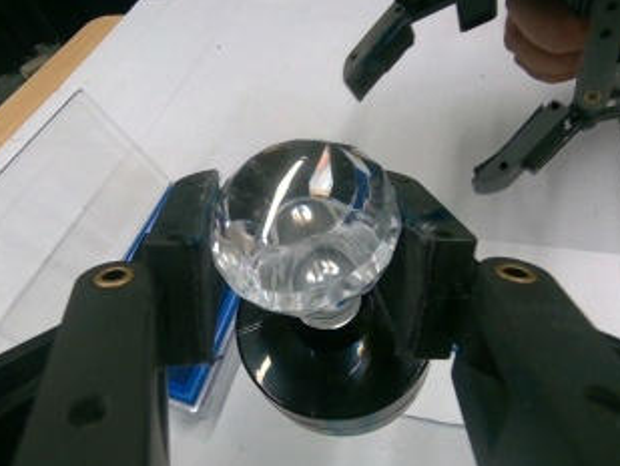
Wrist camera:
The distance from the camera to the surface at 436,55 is 38 centimetres.
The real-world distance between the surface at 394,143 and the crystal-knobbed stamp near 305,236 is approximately 26 centimetres.
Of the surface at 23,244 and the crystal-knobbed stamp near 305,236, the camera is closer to the crystal-knobbed stamp near 305,236.
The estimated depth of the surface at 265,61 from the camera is 41 centimetres.
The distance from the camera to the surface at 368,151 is 32 centimetres.
